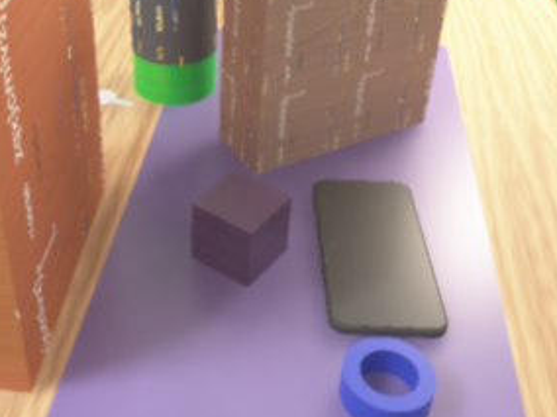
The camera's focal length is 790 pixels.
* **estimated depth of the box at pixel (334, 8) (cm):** 56
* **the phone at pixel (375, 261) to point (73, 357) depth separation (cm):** 7
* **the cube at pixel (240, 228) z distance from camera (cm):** 49
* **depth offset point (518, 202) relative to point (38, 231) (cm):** 19
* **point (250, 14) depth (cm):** 55
